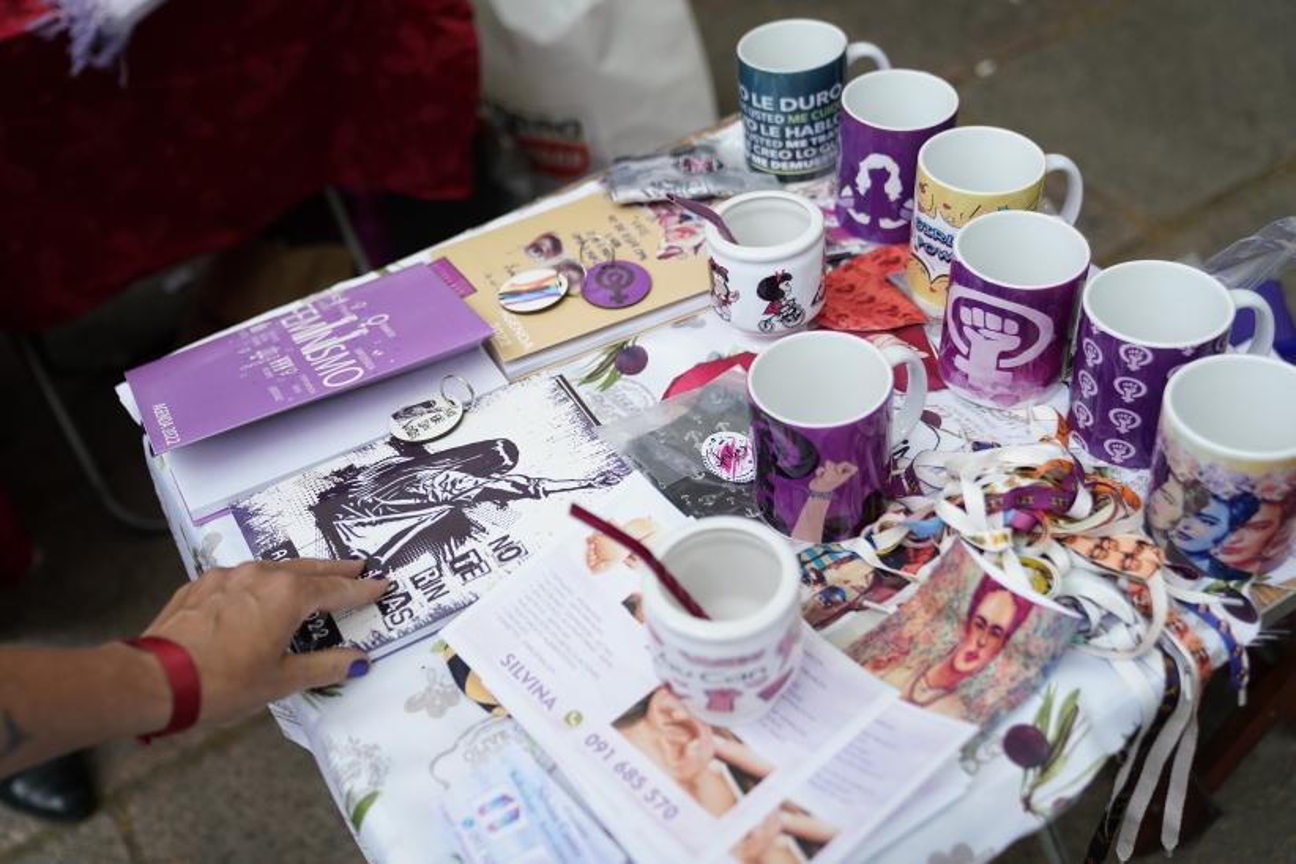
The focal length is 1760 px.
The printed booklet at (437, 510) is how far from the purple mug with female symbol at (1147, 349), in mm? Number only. 391
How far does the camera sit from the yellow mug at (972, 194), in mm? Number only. 1010
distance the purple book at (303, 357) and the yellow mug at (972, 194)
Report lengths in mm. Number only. 406
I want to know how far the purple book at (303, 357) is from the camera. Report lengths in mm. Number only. 1054
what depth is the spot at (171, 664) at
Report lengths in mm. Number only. 877
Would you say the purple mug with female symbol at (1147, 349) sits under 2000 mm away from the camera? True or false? true
